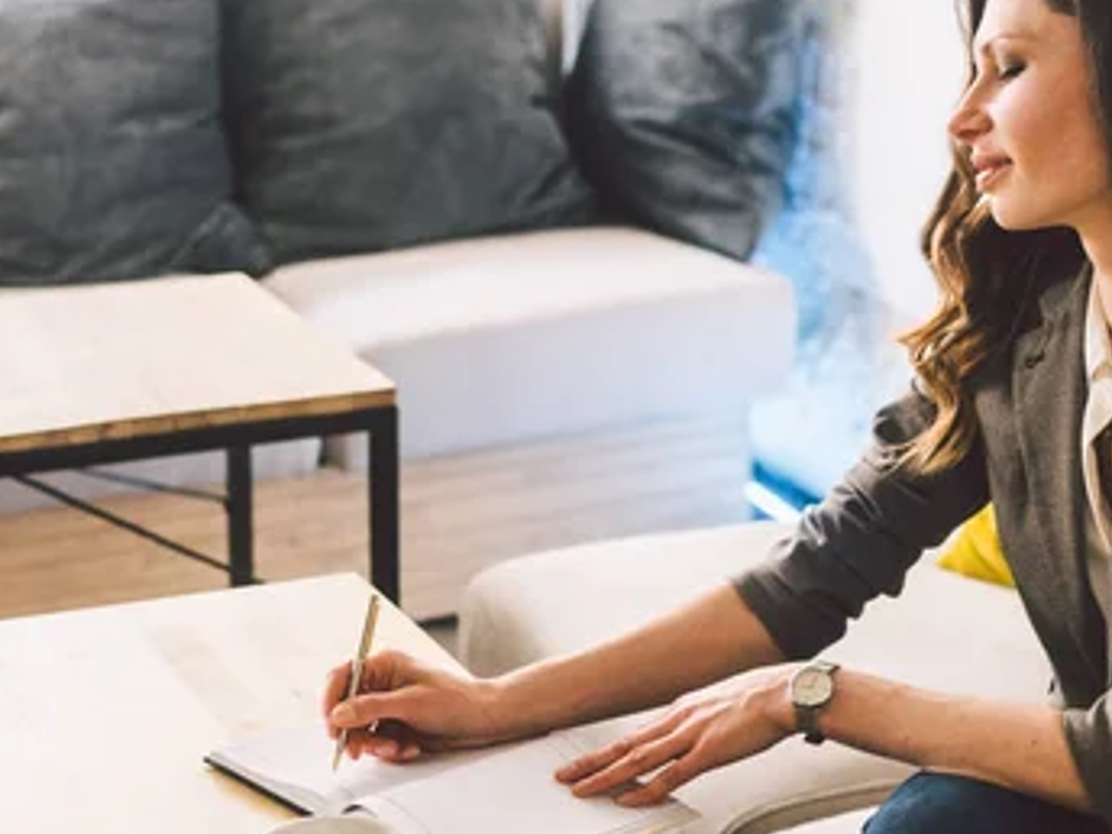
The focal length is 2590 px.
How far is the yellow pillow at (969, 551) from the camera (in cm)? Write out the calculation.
Opposite edges: (986, 505), (986, 583)
Real size ≈ 7.8 cm
Size in the image = 583 - 505 = 78 px
Distance = focal length * real size / size in the image = 2590 * 7.8 / 78 = 259.0 cm
